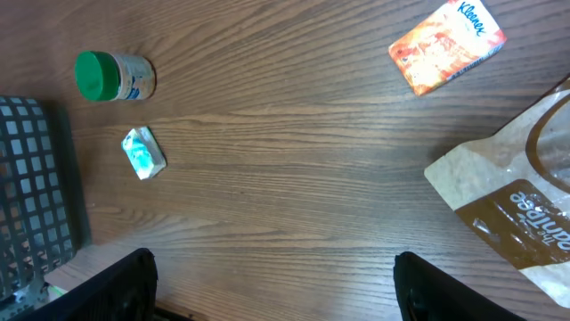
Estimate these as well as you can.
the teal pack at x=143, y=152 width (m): 0.05
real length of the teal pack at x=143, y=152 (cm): 8
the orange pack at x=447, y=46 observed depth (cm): 24
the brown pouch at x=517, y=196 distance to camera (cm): 22
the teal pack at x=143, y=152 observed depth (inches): 18
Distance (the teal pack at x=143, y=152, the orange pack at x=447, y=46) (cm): 42
